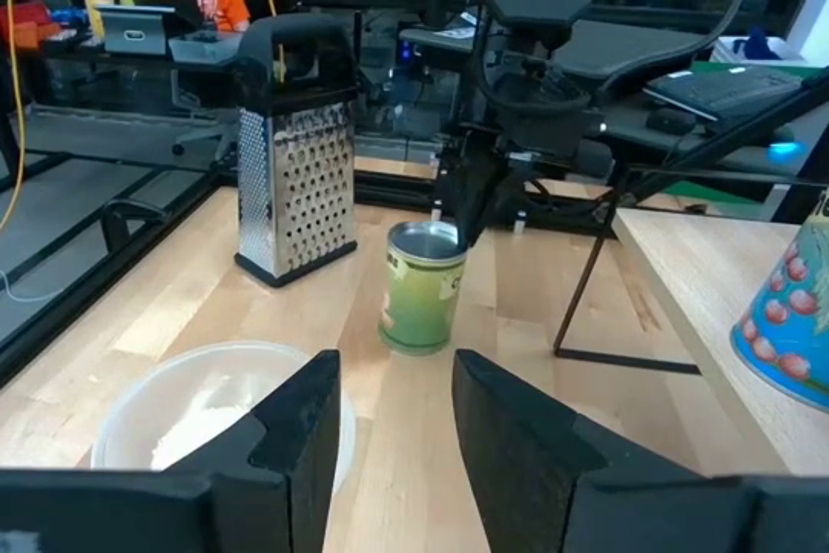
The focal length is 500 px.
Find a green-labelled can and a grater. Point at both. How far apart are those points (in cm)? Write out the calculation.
Green-labelled can: at (421, 288), depth ≈ 39.5 cm
Grater: at (295, 157), depth ≈ 46.7 cm
Difference across the image ≈ 16.2 cm
Depth difference = 46.7 - 39.5 = 7.2 cm
Straight-line distance = √(difference across the image² + depth difference²) = √(16.2² + 7.2²) = 17.7 cm
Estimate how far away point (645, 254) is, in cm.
31.4
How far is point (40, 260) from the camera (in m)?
2.093
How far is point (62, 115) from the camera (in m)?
3.605
